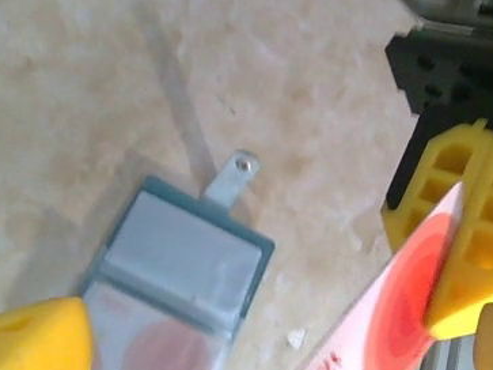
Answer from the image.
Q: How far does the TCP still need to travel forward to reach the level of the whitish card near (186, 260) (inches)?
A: 8.3 inches
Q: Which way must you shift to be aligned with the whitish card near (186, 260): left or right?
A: left
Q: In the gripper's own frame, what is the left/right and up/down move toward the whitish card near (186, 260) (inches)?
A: left: 2.5 inches, down: 6.2 inches
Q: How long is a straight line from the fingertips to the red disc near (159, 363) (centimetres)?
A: 25.3 centimetres
